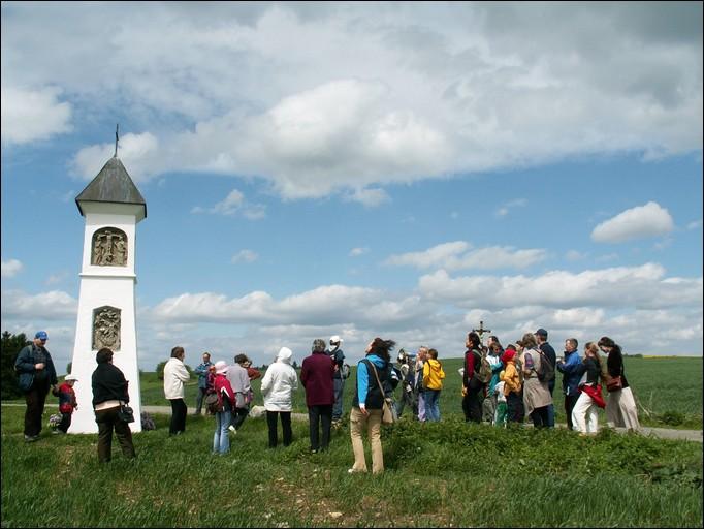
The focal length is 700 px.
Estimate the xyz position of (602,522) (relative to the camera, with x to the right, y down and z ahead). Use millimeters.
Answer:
(2137, 2199, 5934)

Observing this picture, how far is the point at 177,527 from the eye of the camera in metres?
6.09

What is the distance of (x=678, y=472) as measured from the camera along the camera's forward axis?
771 centimetres

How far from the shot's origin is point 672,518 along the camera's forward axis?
5992mm

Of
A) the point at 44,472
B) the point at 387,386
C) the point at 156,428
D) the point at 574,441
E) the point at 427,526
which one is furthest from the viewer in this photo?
the point at 156,428

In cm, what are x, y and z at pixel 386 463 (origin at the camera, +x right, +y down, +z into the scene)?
(50, 290, 1013)

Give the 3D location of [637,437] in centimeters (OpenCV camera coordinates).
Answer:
(422, 256, 1027)

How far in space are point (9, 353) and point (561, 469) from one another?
47.5m

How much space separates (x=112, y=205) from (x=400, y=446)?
371 inches

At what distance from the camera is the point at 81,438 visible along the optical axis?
1396 centimetres

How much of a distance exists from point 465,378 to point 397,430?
280cm

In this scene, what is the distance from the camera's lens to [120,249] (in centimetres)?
1620

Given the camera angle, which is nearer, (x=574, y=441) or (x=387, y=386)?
(x=574, y=441)

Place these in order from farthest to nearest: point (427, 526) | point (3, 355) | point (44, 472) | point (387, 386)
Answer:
point (3, 355) → point (387, 386) → point (44, 472) → point (427, 526)

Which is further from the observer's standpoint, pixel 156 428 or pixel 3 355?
pixel 3 355

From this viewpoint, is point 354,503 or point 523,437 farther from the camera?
point 523,437

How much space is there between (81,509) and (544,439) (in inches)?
279

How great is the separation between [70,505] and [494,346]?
10.3 meters

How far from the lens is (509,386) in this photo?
1327 centimetres

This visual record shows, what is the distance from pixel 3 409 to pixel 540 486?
23120 millimetres

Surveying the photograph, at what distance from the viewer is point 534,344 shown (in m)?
13.1

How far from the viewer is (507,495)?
689 cm

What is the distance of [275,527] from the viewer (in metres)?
6.10
